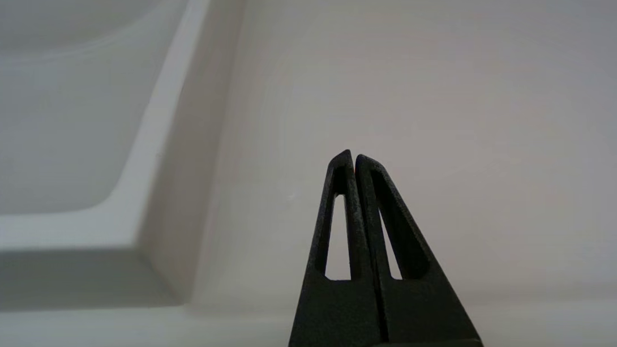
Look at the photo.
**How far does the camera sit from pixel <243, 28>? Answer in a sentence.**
The camera sees pixel <243, 28> at a depth of 35.9 cm.

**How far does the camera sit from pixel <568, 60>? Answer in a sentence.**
The camera sees pixel <568, 60> at a depth of 30.2 cm.

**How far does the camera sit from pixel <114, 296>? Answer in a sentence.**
The camera sees pixel <114, 296> at a depth of 18.6 cm.

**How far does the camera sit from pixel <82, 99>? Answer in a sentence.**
The camera sees pixel <82, 99> at a depth of 32.5 cm.

